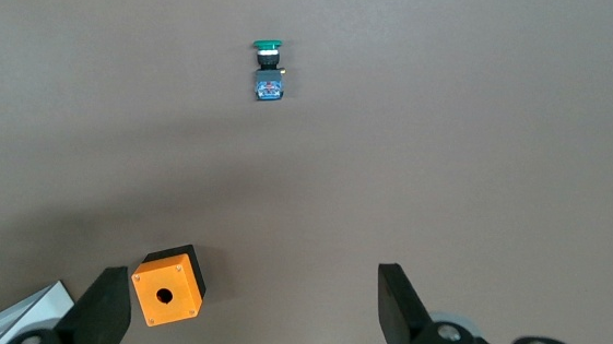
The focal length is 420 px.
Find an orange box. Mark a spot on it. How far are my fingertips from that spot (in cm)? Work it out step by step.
Where the fingertips would meet: at (254, 272), depth ≈ 16.4 cm
Orange box: at (168, 285), depth ≈ 56.8 cm
Ahead = object depth − fingertip depth = 56.8 − 16.4 = 40.4 cm
Right of the fingertips ≈ -14.2 cm
Down from the fingertips ≈ 16.6 cm
Straight-line distance = √(ahead² + right² + down²) = √(40.4² + (-14.2)² + 16.6²) = 45.9 cm
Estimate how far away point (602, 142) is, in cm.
57.7
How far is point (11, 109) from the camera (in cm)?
60.0
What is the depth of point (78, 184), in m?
0.614
